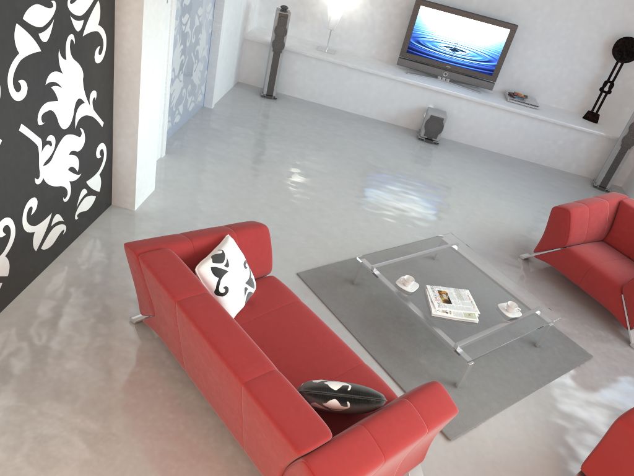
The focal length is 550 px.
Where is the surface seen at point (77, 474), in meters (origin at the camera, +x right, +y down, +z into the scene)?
(-1.15, 1.14, 2.65)

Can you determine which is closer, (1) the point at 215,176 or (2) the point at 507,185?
(1) the point at 215,176

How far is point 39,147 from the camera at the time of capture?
10.8 ft

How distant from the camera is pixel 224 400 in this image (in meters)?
2.68

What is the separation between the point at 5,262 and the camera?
3.27m

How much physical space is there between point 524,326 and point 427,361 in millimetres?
757

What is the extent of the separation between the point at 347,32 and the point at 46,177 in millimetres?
5335

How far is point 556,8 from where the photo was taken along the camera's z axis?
7096 millimetres

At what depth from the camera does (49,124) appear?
3.33 meters

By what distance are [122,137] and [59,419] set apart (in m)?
2.20

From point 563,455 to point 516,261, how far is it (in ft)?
7.16

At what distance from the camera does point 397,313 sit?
419cm

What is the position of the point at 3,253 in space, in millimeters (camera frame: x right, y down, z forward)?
(-1840, 93, 3221)

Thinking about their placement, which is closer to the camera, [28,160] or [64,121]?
[28,160]

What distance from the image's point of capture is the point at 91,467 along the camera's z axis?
2695 mm

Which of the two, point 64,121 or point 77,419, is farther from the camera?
point 64,121

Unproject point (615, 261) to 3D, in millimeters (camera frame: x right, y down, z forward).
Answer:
(2638, 210, 4848)

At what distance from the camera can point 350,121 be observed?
736 cm

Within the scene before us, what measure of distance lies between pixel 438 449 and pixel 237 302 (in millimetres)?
1466

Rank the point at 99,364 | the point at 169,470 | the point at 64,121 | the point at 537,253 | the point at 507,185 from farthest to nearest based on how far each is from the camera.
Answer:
1. the point at 507,185
2. the point at 537,253
3. the point at 64,121
4. the point at 99,364
5. the point at 169,470

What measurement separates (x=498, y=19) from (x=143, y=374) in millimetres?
6467

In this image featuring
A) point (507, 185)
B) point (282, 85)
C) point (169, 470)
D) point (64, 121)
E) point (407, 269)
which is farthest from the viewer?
point (282, 85)

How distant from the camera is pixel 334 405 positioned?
2.50 metres
